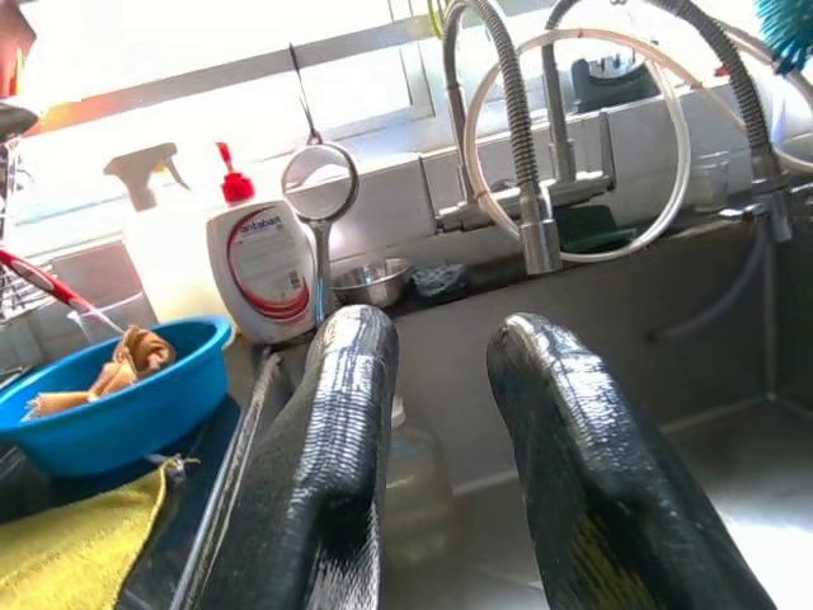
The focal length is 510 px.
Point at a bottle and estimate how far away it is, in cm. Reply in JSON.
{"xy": [261, 253], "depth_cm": 46.8}
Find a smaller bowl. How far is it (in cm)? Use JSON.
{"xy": [376, 285], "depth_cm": 49.3}
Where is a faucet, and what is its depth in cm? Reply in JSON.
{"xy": [771, 196], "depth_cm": 38.7}
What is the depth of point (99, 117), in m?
0.492
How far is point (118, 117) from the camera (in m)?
0.511
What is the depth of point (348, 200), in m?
0.499
